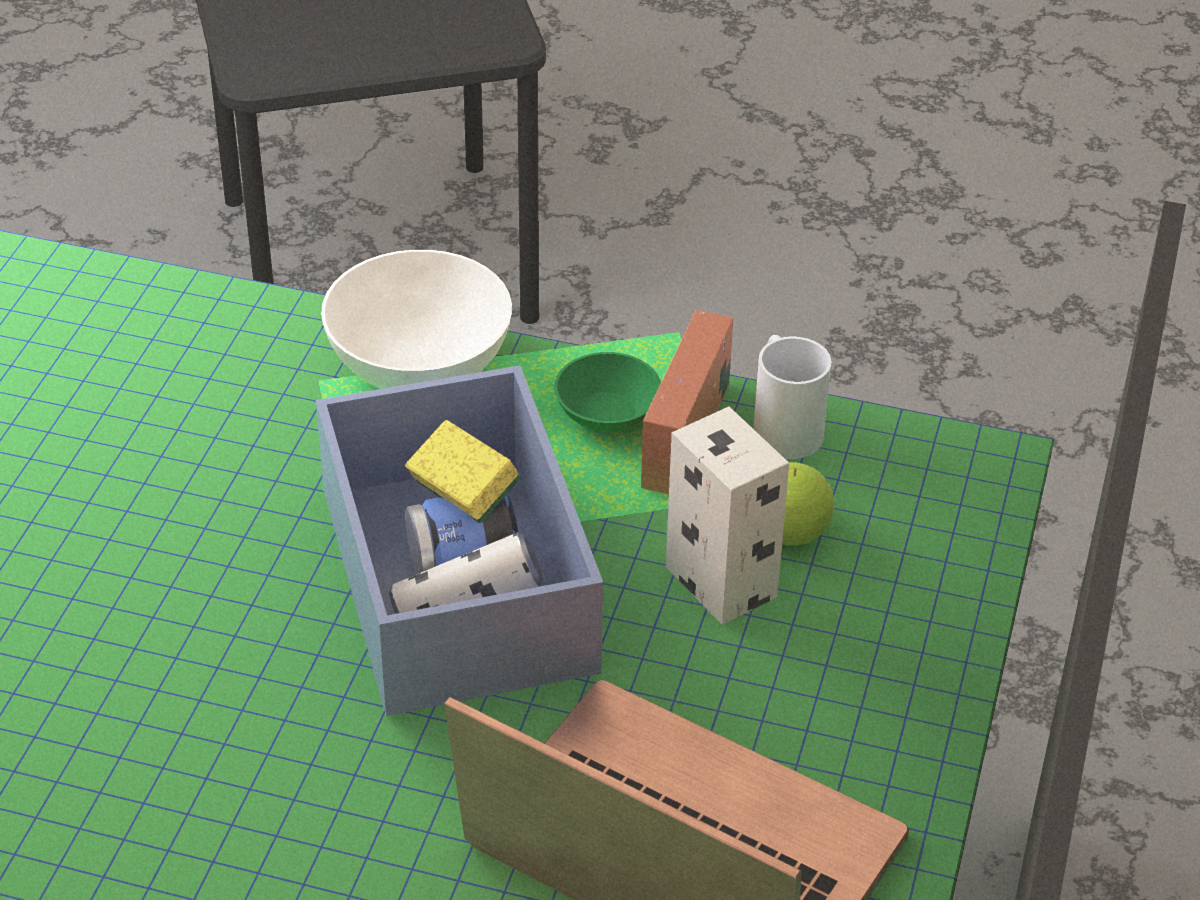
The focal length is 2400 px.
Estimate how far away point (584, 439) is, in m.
2.419
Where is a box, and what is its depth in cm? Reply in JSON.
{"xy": [726, 514], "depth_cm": 214.2}
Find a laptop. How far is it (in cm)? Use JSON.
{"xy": [646, 837], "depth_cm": 185.9}
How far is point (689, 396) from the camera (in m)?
2.332
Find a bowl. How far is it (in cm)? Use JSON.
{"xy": [606, 390], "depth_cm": 246.7}
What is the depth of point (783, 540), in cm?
228.3
